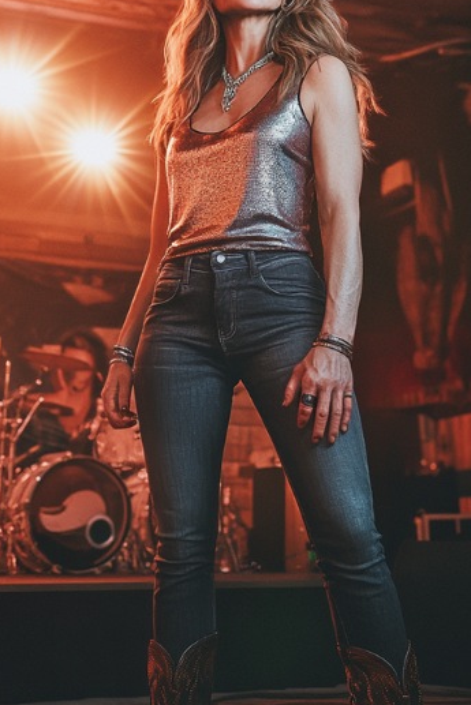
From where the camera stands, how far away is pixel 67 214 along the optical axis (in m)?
8.46

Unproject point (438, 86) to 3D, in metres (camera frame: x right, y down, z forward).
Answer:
(1.00, -1.31, 4.47)

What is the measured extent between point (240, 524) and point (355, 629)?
5237 mm

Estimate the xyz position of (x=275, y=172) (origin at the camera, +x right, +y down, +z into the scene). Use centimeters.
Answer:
(7, -32, 159)

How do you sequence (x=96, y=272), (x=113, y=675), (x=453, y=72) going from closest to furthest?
(x=113, y=675)
(x=453, y=72)
(x=96, y=272)

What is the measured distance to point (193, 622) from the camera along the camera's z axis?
1.59 metres

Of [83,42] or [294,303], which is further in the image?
[83,42]

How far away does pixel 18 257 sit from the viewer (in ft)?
26.9

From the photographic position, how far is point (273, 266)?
1557 millimetres

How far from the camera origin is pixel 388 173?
463cm

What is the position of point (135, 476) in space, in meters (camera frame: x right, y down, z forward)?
(-0.73, 0.90, 6.59)

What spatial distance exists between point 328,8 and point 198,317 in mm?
660

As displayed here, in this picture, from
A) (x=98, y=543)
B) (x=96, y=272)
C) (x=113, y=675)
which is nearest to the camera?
(x=113, y=675)

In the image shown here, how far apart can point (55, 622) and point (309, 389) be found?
6.99 ft

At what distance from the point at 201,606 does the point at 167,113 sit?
3.15 ft

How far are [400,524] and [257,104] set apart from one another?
135 inches

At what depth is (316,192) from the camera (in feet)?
5.41

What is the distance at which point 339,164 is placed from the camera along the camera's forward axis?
1567mm

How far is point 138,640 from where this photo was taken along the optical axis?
3.31 metres

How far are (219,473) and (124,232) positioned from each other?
712cm

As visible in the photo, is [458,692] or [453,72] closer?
[458,692]

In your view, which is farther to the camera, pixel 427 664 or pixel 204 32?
pixel 427 664

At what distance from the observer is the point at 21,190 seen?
793 centimetres
